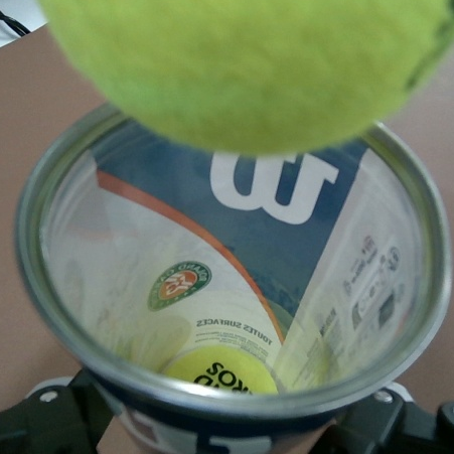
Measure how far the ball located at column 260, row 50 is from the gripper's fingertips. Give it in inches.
5.3 in
